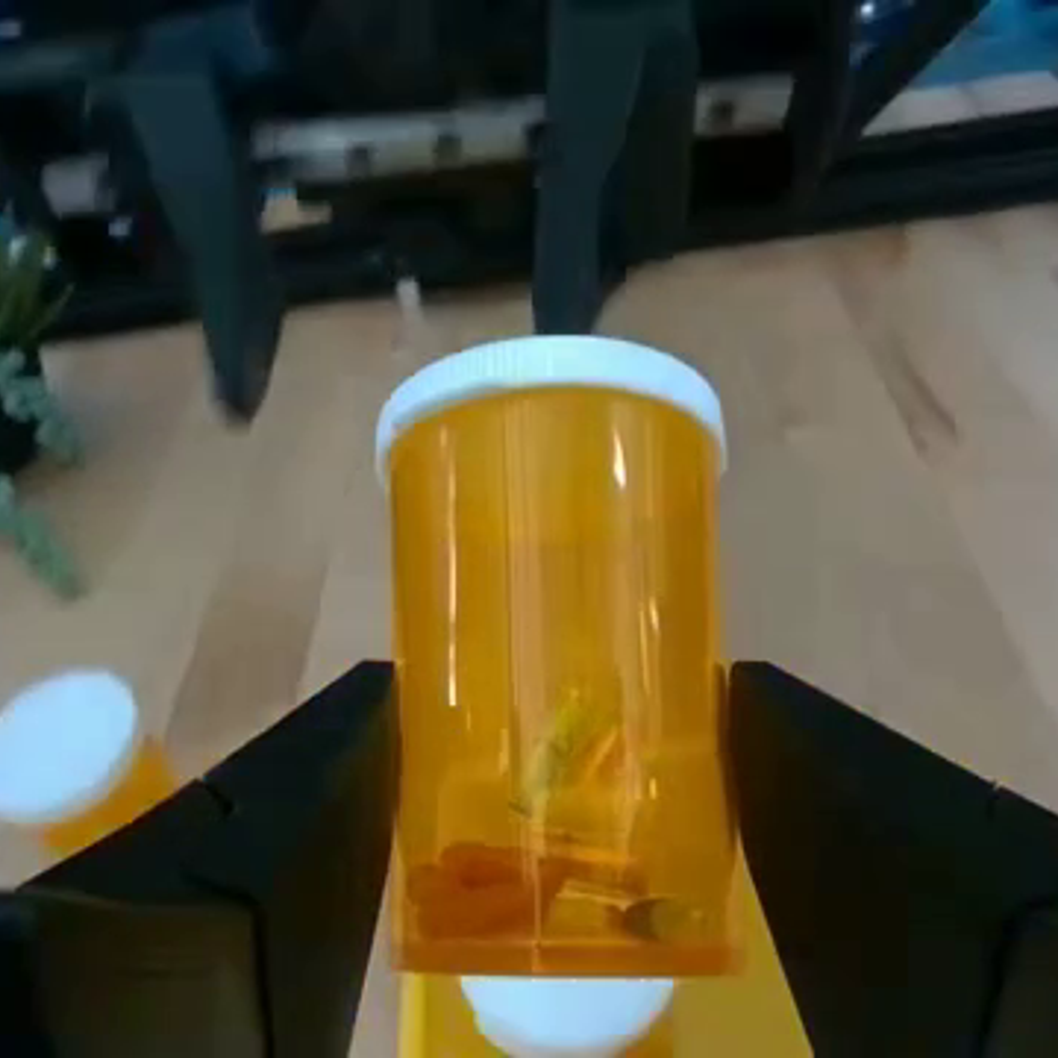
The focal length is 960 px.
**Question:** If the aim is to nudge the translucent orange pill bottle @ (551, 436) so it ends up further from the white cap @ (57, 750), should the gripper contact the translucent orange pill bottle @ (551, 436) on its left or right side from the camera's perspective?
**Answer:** left

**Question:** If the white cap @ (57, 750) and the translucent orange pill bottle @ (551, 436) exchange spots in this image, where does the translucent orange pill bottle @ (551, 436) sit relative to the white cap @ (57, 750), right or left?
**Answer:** left

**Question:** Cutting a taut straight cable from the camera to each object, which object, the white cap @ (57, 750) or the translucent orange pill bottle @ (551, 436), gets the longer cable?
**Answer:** the white cap

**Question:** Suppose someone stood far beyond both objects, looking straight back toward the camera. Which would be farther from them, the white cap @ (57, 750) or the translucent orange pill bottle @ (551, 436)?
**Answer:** the translucent orange pill bottle

